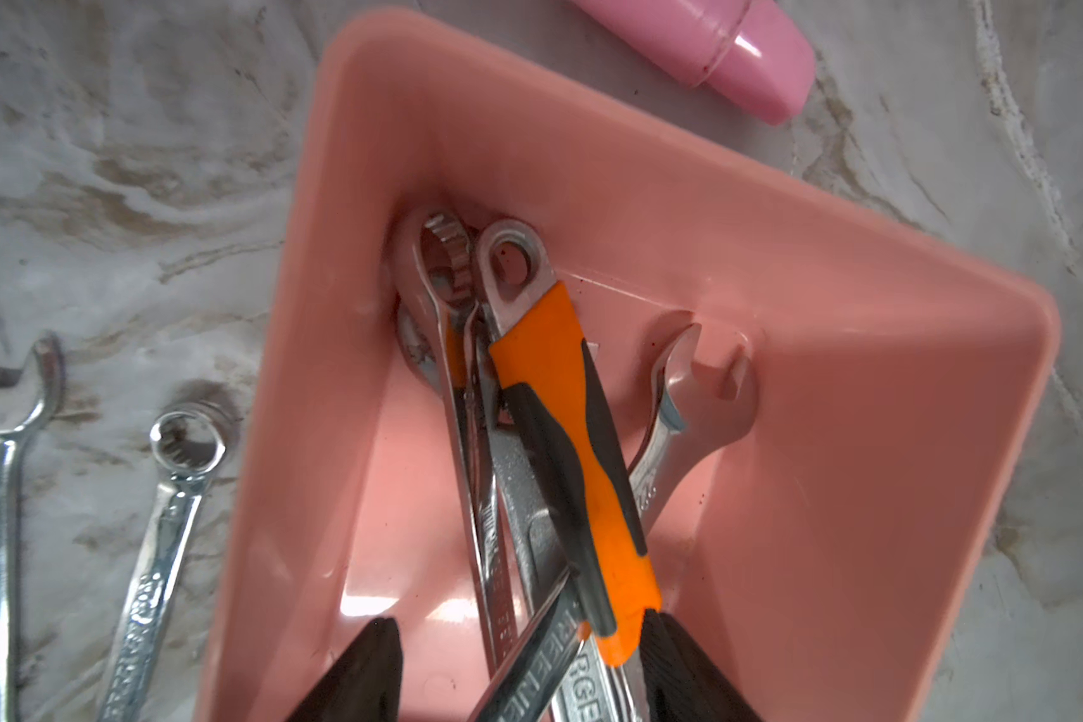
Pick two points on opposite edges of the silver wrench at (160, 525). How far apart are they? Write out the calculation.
True size ≈ 11.0 cm
Edge pixels: (99, 706), (203, 402)
Size in the image = √((203 − 99)² + (706 − 402)²) = 321 px
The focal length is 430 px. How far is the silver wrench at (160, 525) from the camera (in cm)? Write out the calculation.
Depth = focal length × true size ÷ size in the image = 430 × 11.0 ÷ 321 = 14.7 cm
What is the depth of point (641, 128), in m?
0.071
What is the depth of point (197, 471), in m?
0.144
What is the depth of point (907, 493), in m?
0.108
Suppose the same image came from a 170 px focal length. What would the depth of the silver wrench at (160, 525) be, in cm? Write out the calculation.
Depth = focal length × true size ÷ size in the image = 170 × 11.0 ÷ 321 = 5.8 cm
